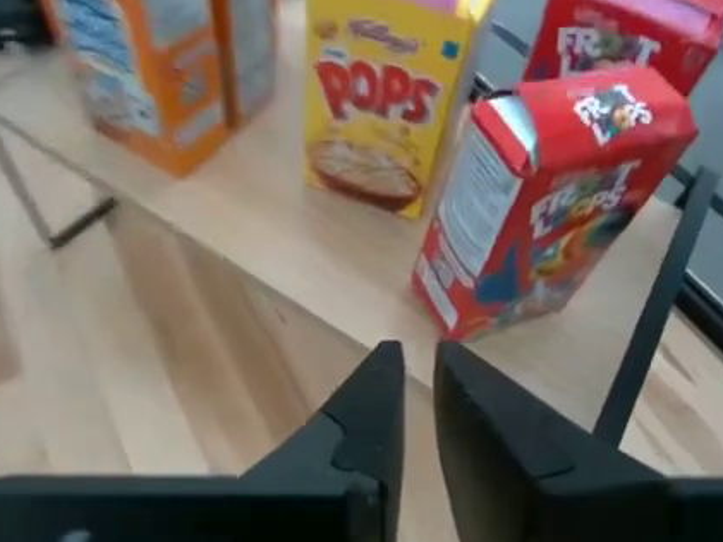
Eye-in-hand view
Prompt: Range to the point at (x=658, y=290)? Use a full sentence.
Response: The z-distance from the camera to the point at (x=658, y=290) is 25.5 centimeters.

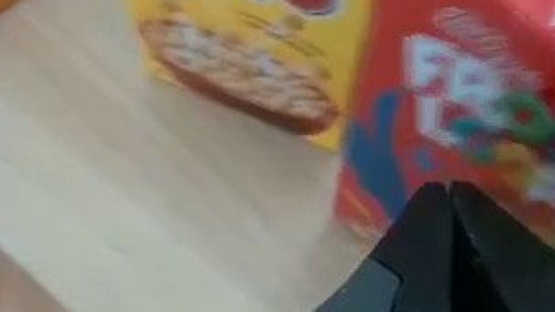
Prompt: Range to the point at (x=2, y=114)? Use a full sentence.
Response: The z-distance from the camera to the point at (x=2, y=114) is 20.5 centimeters.

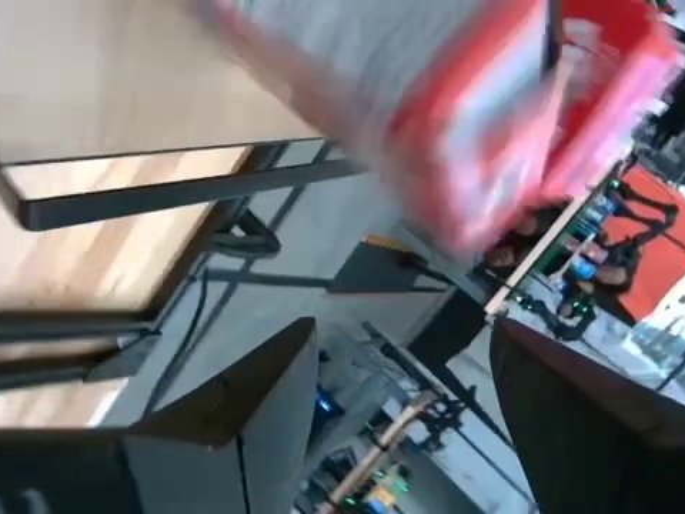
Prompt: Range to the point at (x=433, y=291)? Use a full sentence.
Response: The z-distance from the camera to the point at (x=433, y=291) is 289.5 centimeters.

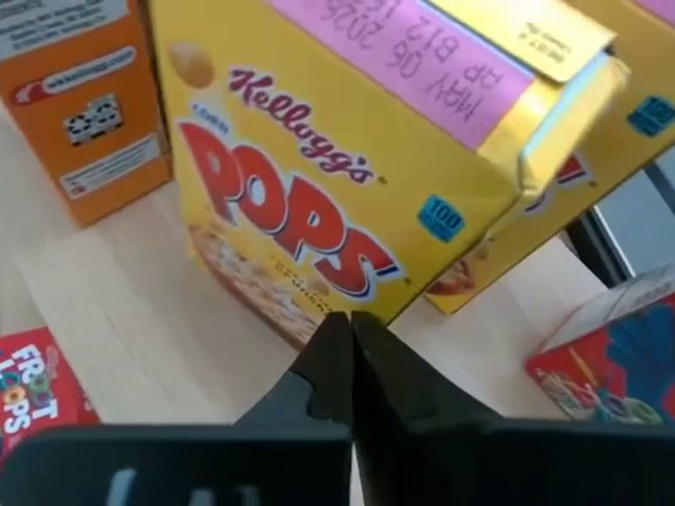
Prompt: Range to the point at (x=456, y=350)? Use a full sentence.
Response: The z-distance from the camera to the point at (x=456, y=350) is 18.2 centimeters.

